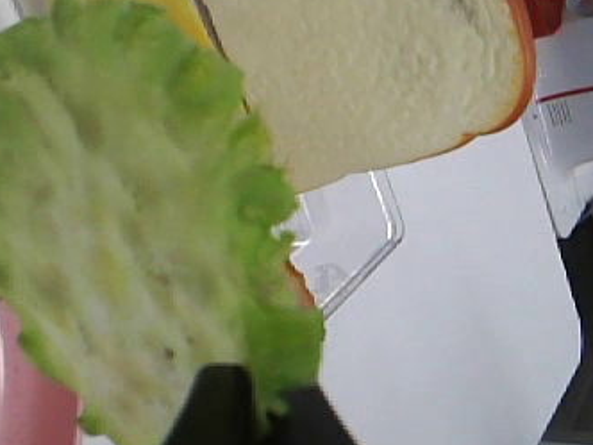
1. Quick one: how much further out is the point at <318, 104> than the point at <320, 417>? Reply in plain English.
The point at <318, 104> is 30 cm farther back.
2. i need the depth for the point at <352, 245>
Reply in plain English.
46 cm, roughly.
3. Compute the depth of the point at <302, 31> in camera coordinates. Reply in plain English.
Approximately 39 cm.
4. Depth-wise, how much farther is the point at <458, 428> than the point at <315, 229>? Reply in plain English.
About 11 cm further away.
5. Less than 100 cm from the camera: is that where the point at <568, 190> is? Reply YES or NO.
NO
6. Please determine how far apart the point at <352, 245> and the point at <315, 229> are. Reply in plain English.
Around 2 cm, point to point.
